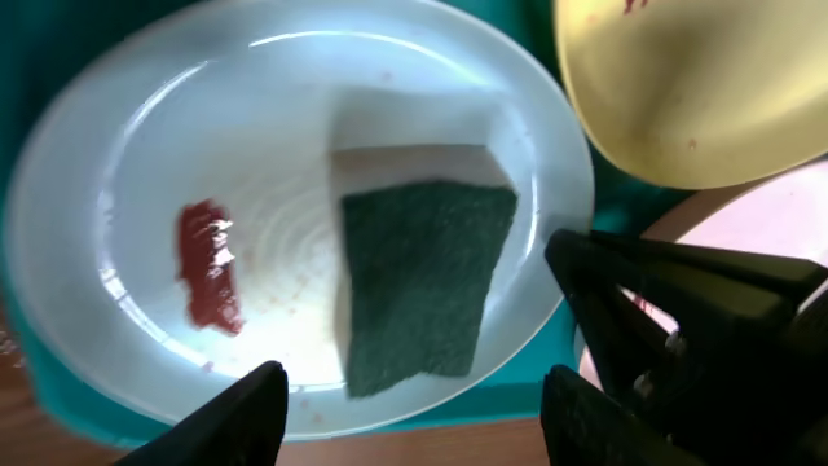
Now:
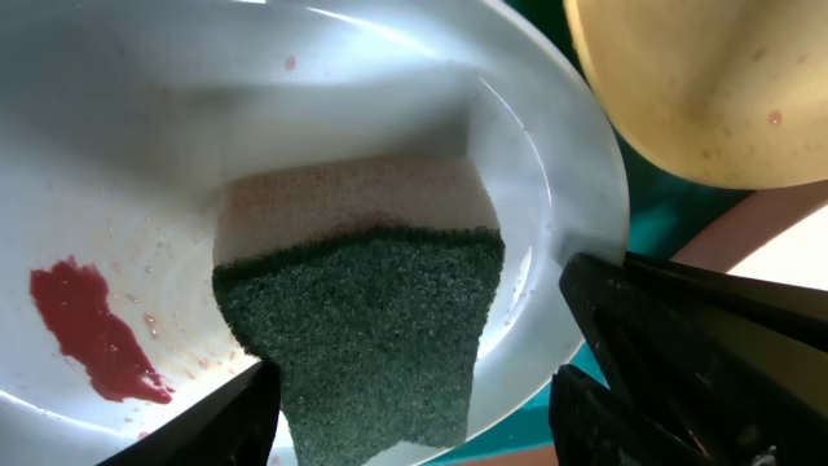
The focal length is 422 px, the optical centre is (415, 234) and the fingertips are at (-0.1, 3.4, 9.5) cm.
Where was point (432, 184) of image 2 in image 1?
[470, 160]
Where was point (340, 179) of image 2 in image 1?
[412, 153]
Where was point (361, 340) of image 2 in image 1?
[414, 267]
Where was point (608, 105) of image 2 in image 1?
[586, 124]
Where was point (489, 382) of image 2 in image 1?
[488, 339]
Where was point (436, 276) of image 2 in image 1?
[472, 217]
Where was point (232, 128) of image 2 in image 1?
[343, 115]
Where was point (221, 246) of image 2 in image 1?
[337, 187]
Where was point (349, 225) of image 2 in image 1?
[419, 177]
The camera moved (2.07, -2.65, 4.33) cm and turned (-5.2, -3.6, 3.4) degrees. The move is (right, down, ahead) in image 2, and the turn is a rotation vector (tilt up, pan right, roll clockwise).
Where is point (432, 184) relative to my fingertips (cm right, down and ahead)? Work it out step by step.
Same point in image 1: (470, 160)
Lens distortion: small
Corrected for the turn = (470, 160) rotated by (5.2, 3.6, -3.4) degrees = (493, 115)
Shift in y = 115 − 184 = -69 px
Pixels from centre = 115 − 234 = -119 px
Depth = (focal length × move down − pixels from centre × move ahead) ÷ shift = (422 × (-2.65) − (-119) × 4.33) ÷ (-69) = (-1118.3 − (-515.27)) ÷ (-69) = -603.03 ÷ (-69) = 8.7 cm
Right of the camera = (x − centre x) × depth ÷ focal length = (432 − 415) × 8.7 ÷ 422 = 0.4 cm
Down from the camera = (y − centre y) × depth ÷ focal length = (184 − 234) × 8.7 ÷ 422 = -1.0 cm
From the fingertips = (right, down, depth) − fingertips = (0.4, -1.0, 8.7) − (-0.1, 3.4, 9.5) = (0.5, -4.4, -0.8) cm
Would closing now pinch that exact spot? no
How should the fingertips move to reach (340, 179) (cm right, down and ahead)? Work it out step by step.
Same point in image 1: (412, 153)
Lens distortion: small
Corrected for the turn = (412, 153) rotated by (5.2, 3.6, -3.4) degrees = (433, 112)
Shift in x = 433 − 340 = 93 px
Pixels from centre = 433 − 415 = 18 px
Depth = (focal length × move right − pixels from centre × move ahead) ÷ shift = (422 × 2.07 − 18 × 4.33) ÷ 93 = (873.54 − 77.94) ÷ 93 = 795.6 ÷ 93 = 8.6 cm
Right of the camera = (x − centre x) × depth ÷ focal length = (340 − 415) × 8.6 ÷ 422 = -1.5 cm
Down from the camera = (y − centre y) × depth ÷ focal length = (179 − 234) × 8.6 ÷ 422 = -1.1 cm
From the fingertips = (right, down, depth) − fingertips = (-1.5, -1.1, 8.6) − (-0.1, 3.4, 9.5) = (-1.4, -4.5, -0.9) cm
Would closing now pinch that exact spot? no
